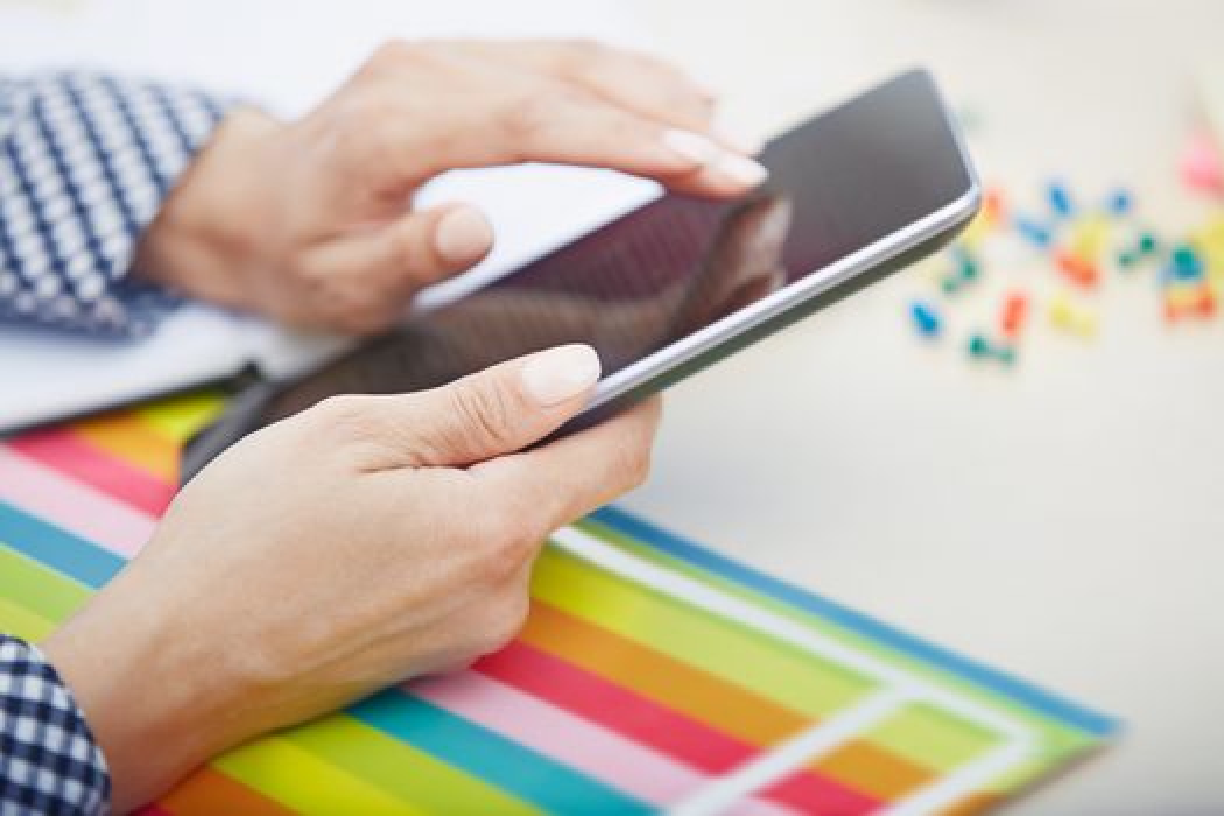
Nearer to camera: the point at (488, 476), or the point at (1138, 257)?
Options: the point at (1138, 257) | the point at (488, 476)
the point at (488, 476)
Could you figure out which of the point at (325, 152) and the point at (259, 625) is farther away?
Options: the point at (325, 152) | the point at (259, 625)
the point at (325, 152)
Say the depth of the digital tablet seen at (681, 266).
Options: 7.8 inches | 3.8 inches | 16.0 inches
16.0 inches
